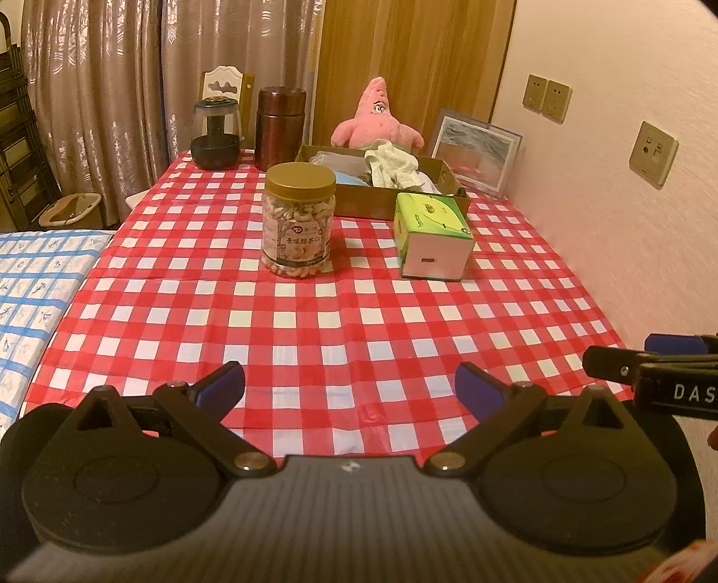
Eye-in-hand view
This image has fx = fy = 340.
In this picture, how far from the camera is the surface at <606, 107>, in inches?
Depth: 16.3 in.
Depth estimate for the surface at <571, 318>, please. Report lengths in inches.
Roughly 17.6 in.
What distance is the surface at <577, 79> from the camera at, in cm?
The depth is 46.6 cm.
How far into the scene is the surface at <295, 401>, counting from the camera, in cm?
Depth: 31.3 cm.
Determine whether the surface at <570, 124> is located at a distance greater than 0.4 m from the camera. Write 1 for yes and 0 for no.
1
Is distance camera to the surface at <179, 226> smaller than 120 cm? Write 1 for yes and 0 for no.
1
